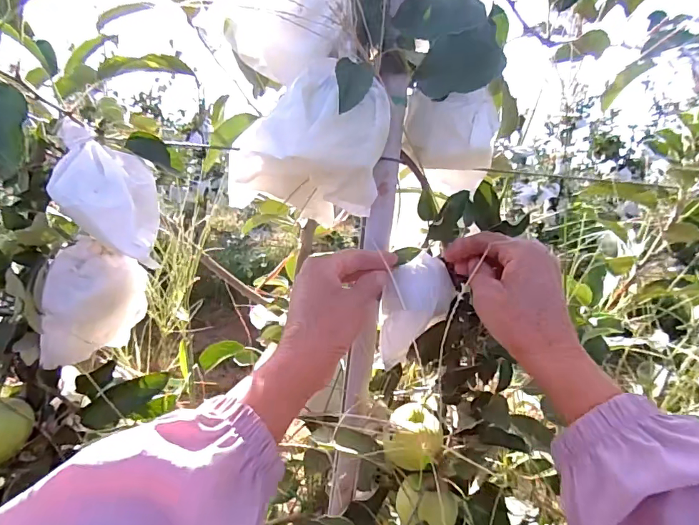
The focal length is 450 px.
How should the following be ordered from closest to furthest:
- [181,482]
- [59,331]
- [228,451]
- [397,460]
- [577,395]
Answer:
[181,482] < [228,451] < [577,395] < [59,331] < [397,460]

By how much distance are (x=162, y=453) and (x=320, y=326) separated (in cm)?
13.1

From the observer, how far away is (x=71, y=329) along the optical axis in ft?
1.278

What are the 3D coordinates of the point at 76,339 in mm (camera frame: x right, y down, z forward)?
(-242, 68, 396)

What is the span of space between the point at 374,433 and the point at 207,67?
430 mm

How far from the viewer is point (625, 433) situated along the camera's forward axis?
0.818 ft

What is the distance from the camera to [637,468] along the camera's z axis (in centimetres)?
23.2

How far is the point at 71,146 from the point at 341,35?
0.760 feet

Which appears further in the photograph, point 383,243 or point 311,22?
point 383,243

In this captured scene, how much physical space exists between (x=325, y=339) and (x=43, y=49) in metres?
0.308

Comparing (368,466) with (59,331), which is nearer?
(59,331)

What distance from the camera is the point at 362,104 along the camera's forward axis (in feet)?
1.117

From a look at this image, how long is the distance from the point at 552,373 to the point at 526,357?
0.064 ft

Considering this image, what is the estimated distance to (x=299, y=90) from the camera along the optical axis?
335mm

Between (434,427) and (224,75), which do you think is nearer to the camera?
(434,427)

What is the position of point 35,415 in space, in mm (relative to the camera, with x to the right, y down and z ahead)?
(-289, 140, 412)

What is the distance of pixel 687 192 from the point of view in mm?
455

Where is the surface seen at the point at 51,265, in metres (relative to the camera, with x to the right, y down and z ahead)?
(-0.254, 0.003, 0.380)

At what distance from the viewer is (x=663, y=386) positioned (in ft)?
1.925

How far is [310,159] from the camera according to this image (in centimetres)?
34.2

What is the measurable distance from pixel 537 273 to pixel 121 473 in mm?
279

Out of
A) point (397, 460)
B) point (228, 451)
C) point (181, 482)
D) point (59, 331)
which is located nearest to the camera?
point (181, 482)

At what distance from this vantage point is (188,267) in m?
0.530
